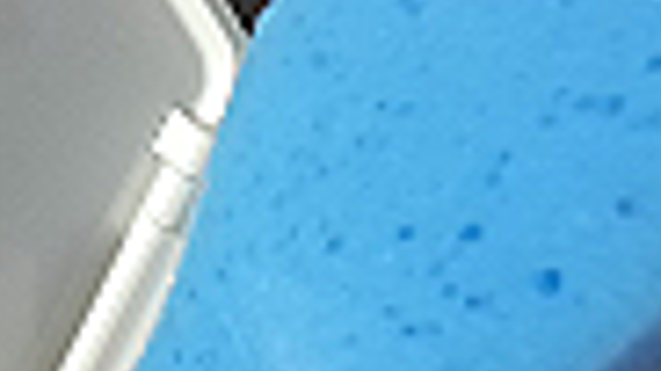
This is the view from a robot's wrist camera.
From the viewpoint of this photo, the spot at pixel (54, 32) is 21.3cm away.
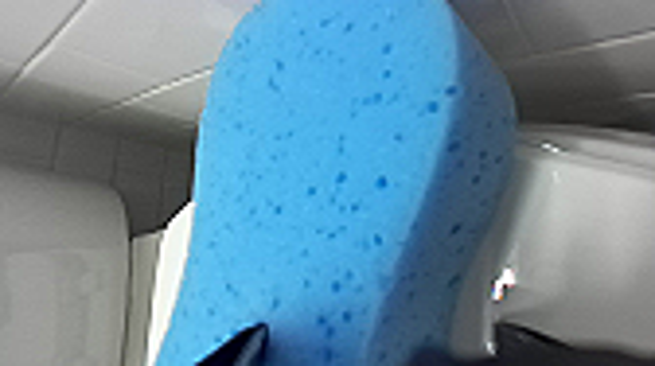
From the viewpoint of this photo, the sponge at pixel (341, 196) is 9.4cm away.
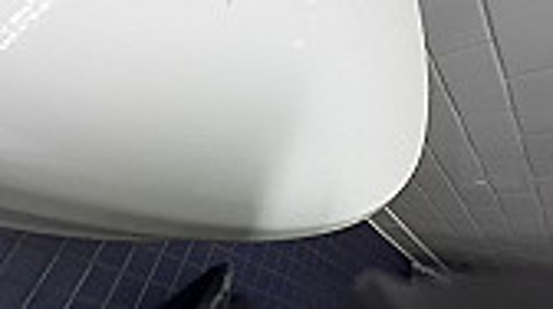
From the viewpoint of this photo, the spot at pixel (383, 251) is 124.0cm away.
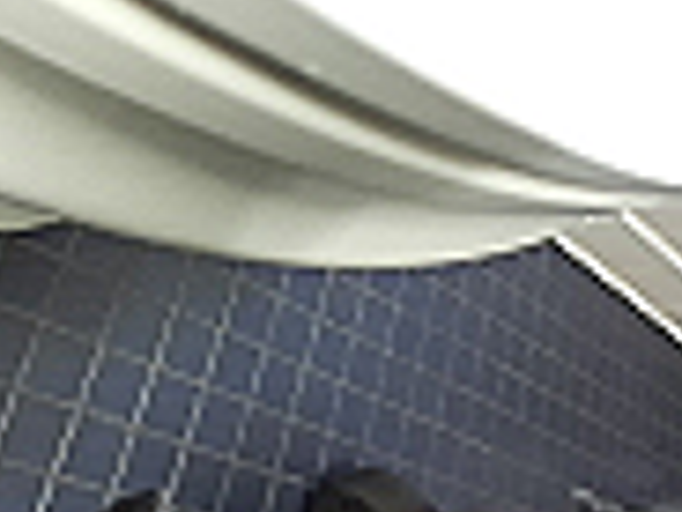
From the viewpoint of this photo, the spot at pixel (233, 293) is 63.2cm away.
